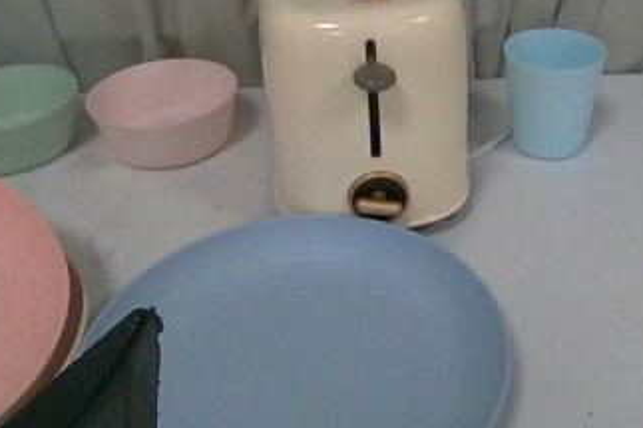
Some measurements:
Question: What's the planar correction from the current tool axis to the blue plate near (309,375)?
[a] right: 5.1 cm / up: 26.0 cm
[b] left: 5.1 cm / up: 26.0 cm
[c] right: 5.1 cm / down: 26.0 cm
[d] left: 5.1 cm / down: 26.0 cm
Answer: [d]

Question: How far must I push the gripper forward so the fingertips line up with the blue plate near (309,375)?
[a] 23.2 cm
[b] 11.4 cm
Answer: [a]

